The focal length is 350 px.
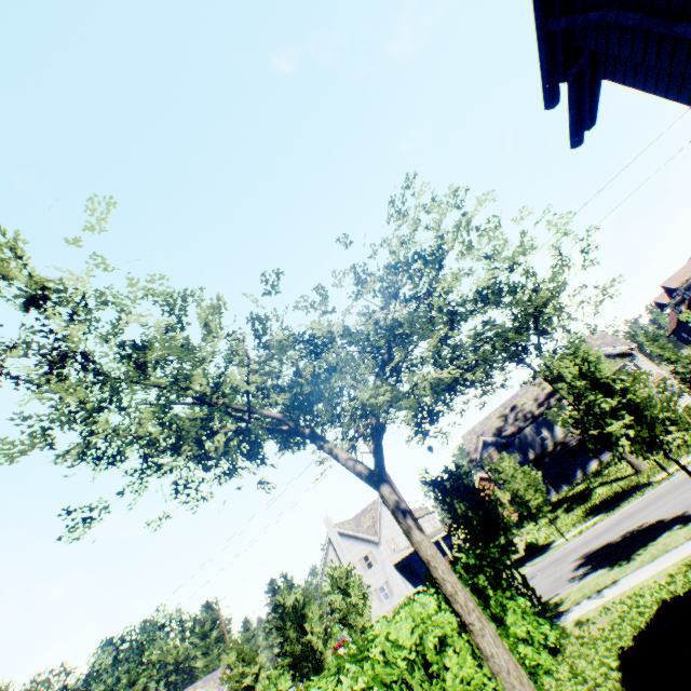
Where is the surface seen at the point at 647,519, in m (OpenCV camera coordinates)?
(13.68, 7.91, 15.66)

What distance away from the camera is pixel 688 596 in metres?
8.16

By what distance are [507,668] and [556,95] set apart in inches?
396

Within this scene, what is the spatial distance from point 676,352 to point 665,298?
1429 inches

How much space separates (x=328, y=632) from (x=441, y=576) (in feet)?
50.3

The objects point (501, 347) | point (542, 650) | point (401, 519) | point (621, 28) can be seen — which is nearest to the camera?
point (621, 28)

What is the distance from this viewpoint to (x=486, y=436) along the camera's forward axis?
39688 millimetres

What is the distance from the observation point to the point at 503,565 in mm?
11195

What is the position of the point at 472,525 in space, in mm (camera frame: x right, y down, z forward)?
(5327, 7549, 14508)

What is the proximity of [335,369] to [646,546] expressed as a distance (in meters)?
13.0

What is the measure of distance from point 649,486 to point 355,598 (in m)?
22.2

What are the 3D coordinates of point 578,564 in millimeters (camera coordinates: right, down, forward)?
(10975, 10313, 16297)

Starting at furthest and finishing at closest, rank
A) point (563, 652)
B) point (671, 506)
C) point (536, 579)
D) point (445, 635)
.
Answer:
point (536, 579)
point (671, 506)
point (563, 652)
point (445, 635)

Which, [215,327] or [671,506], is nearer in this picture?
[215,327]

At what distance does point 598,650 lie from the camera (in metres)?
7.84

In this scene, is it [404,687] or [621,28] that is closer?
[621,28]

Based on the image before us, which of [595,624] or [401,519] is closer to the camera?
[401,519]

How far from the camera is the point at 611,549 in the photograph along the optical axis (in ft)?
49.8

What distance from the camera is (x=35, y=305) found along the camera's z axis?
6.63 m

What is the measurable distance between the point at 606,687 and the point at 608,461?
114ft

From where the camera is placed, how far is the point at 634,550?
42.6 feet

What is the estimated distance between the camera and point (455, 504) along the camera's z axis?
14.4m

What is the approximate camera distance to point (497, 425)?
1697 inches
